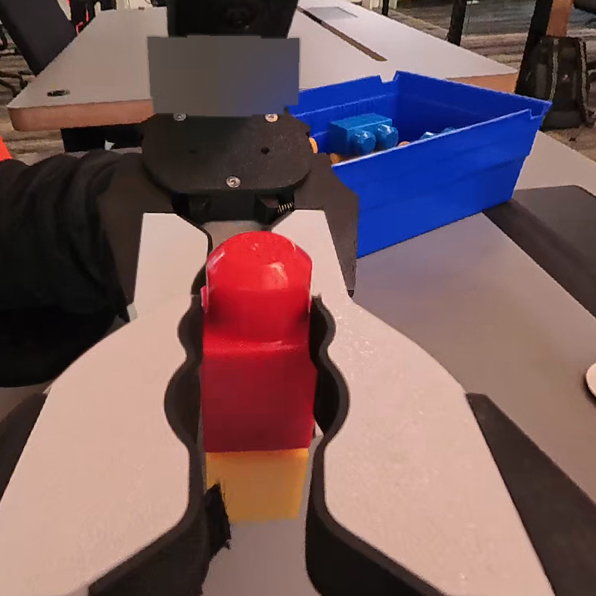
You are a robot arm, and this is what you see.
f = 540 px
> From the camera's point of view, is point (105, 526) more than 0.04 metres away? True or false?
true
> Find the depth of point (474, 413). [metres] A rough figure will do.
approximately 0.09 metres
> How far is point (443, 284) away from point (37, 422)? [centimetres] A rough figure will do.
approximately 43 centimetres
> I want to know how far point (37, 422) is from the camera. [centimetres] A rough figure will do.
approximately 8 centimetres
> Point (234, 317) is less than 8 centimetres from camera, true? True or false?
false
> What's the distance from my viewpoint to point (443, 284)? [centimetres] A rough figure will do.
approximately 48 centimetres
